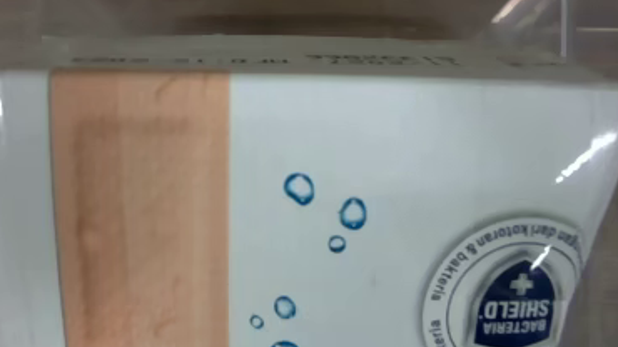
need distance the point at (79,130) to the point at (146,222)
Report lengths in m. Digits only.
0.012
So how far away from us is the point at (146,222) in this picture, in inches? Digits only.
2.3
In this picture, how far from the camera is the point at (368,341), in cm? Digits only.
6.4
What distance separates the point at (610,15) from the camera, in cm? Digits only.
19.1
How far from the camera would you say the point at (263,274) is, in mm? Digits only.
62
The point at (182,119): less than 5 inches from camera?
Yep
